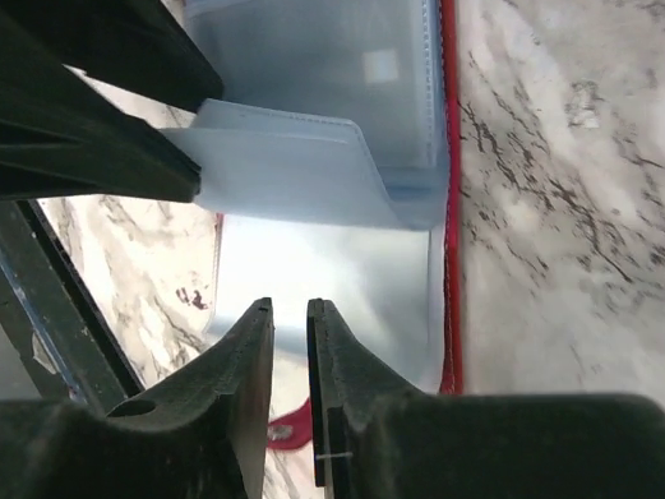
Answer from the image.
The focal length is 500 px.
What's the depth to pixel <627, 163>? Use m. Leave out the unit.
0.127
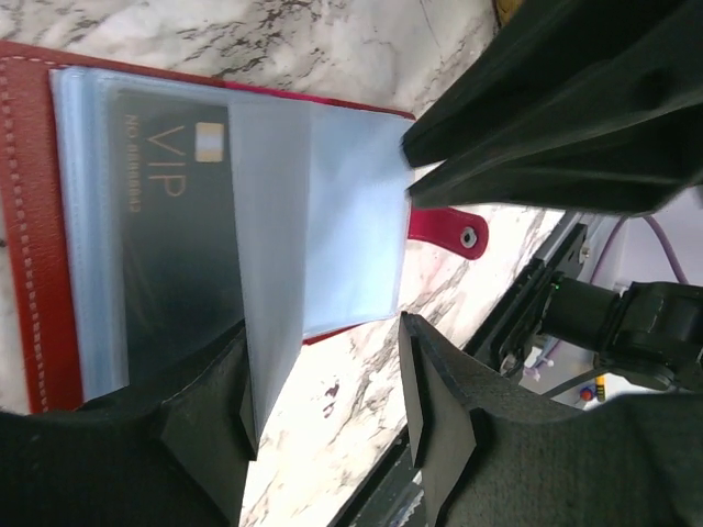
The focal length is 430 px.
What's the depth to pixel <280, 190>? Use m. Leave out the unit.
0.143
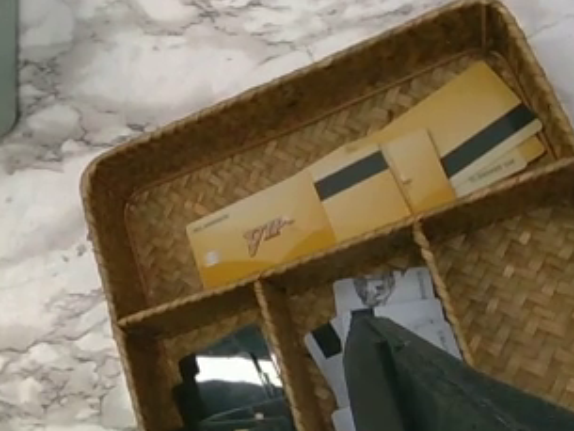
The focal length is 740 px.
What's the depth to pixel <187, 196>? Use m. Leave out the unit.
0.475
